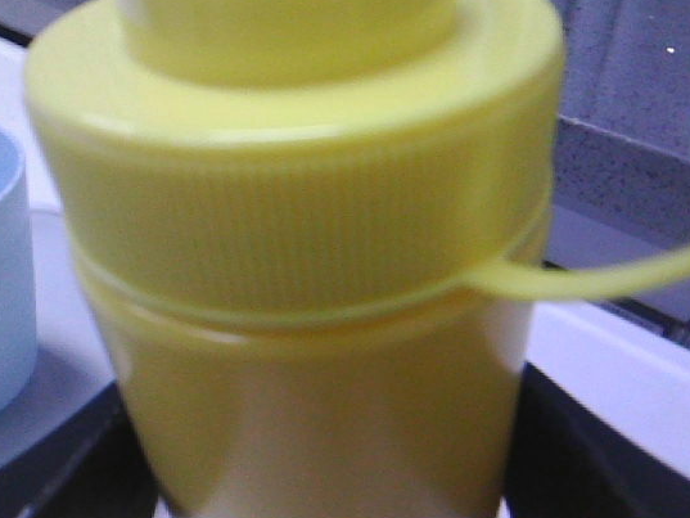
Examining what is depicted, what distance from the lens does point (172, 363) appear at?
2.71 inches

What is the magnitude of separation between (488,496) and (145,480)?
51mm

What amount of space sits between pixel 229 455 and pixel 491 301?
0.035 meters

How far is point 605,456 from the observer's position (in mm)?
79

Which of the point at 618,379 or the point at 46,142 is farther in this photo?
the point at 618,379

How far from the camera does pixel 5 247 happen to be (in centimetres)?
17.4

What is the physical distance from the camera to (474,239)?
65mm

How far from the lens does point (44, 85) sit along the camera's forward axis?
6.2 cm

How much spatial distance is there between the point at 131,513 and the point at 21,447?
0.158m

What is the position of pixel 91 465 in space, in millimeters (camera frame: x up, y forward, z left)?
(-26, 80, 32)

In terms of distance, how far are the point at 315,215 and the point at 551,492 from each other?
0.058 m

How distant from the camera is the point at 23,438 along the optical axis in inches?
8.05

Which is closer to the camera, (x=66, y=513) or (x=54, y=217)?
(x=66, y=513)

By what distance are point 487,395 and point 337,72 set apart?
45 millimetres

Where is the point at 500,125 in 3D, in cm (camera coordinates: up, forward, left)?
(1.3, 6.0, -1.5)

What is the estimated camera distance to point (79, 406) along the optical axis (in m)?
0.216

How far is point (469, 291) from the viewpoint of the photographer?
0.067 metres

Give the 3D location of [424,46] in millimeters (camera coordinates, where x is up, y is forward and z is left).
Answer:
(21, 63, -8)

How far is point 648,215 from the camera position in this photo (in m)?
0.313

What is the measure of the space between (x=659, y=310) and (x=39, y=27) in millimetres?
511

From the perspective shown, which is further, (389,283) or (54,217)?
(54,217)
